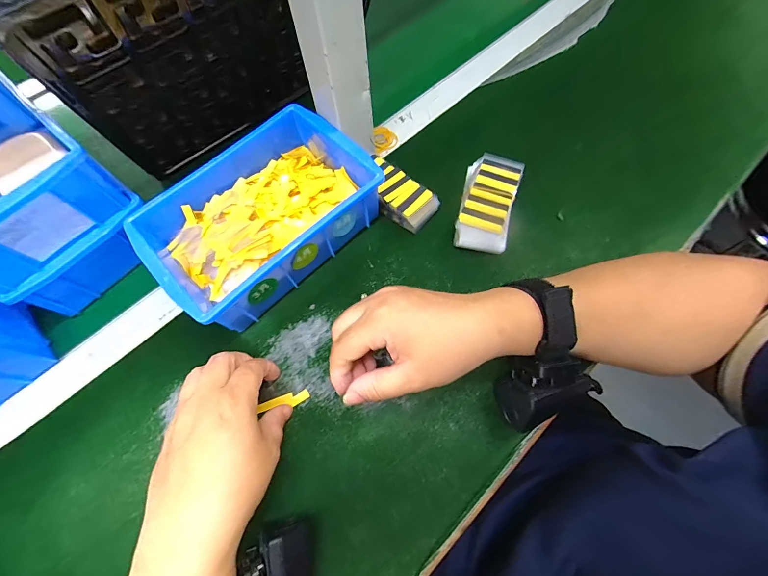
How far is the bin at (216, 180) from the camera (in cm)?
31.7
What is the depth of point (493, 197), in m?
0.321
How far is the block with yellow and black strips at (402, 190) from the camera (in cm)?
34.4
